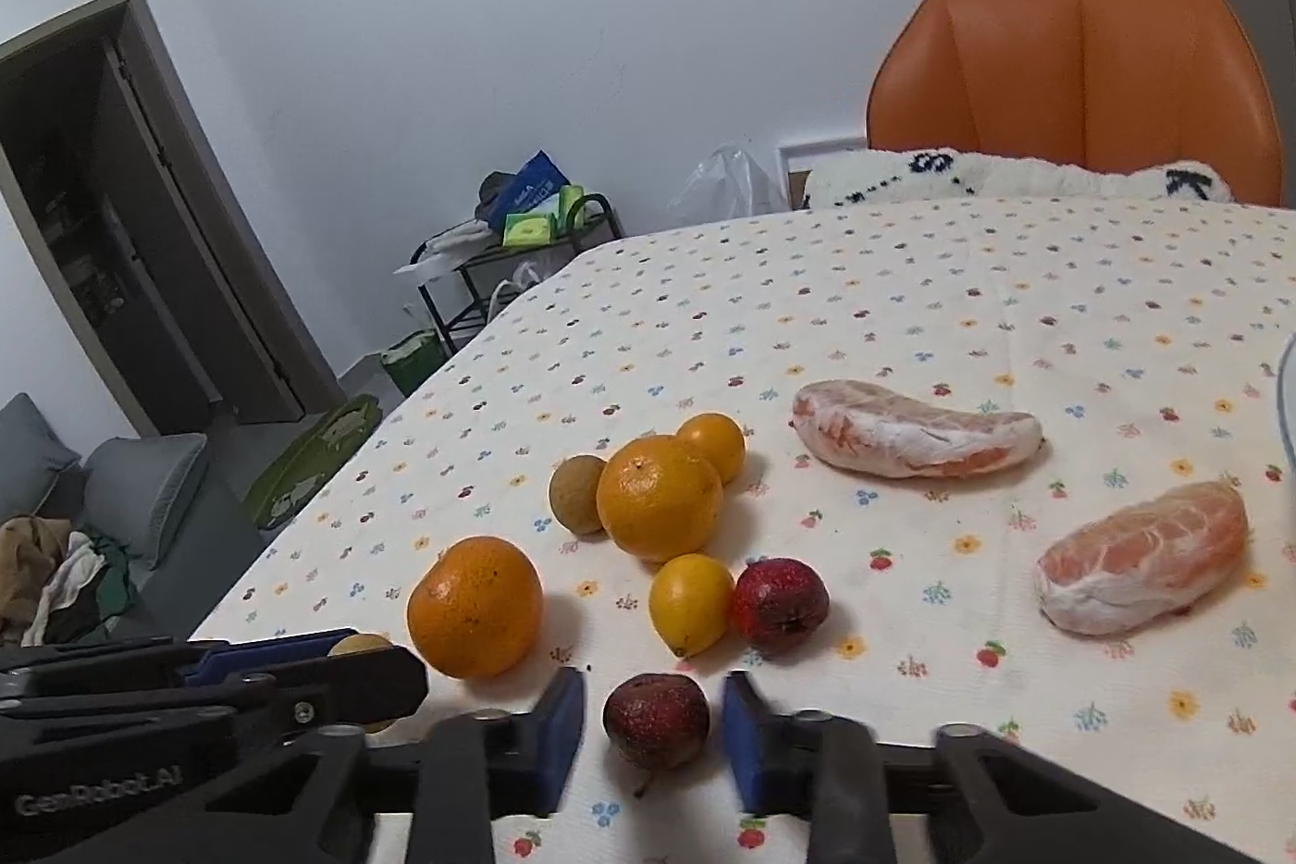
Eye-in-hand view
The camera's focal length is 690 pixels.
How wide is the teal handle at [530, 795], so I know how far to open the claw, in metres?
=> This photo doesn't show any teal handle.
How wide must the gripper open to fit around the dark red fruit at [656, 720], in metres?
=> About 0.025 m.
